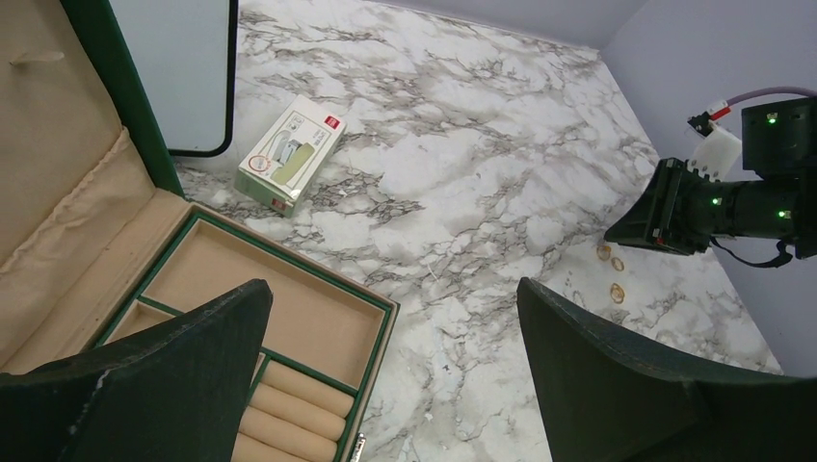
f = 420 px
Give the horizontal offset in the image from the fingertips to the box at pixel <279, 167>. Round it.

Left: 10 centimetres.

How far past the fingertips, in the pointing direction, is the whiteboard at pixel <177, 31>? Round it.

22 centimetres.

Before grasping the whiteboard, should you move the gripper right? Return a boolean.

False

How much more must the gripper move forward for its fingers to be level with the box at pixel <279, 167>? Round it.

19 centimetres.

